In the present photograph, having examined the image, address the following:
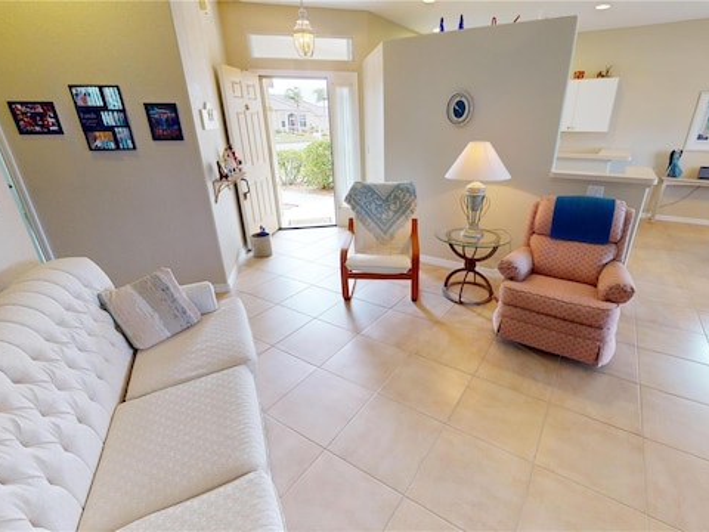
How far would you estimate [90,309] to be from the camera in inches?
66.3

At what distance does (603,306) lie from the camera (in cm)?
185

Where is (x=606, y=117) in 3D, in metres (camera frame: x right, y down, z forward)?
(3.70, -2.16, 4.66)

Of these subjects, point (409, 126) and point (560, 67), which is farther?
point (409, 126)

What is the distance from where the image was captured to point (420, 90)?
10.7 feet

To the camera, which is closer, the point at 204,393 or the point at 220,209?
the point at 204,393

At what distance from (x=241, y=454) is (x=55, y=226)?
9.03 ft

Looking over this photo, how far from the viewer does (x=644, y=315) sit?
251 cm

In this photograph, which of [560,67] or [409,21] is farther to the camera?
[409,21]

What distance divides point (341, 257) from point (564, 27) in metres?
2.43

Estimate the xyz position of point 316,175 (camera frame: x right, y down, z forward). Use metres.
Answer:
(-0.75, -1.98, 7.74)

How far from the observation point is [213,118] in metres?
3.52

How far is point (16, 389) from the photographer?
3.84ft

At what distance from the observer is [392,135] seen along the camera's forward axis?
11.8ft

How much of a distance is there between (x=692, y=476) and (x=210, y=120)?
4.11 m

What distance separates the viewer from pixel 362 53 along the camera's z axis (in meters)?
4.42

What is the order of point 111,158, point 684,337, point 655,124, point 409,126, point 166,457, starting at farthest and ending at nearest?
point 655,124
point 409,126
point 111,158
point 684,337
point 166,457

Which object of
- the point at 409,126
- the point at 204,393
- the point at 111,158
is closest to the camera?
the point at 204,393

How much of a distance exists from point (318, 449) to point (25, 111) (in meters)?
3.01

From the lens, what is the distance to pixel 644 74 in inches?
175

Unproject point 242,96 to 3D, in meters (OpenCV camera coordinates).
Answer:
(-1.22, -1.91, 4.10)

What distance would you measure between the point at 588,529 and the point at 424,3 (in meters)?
4.87

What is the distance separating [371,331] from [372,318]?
19 cm
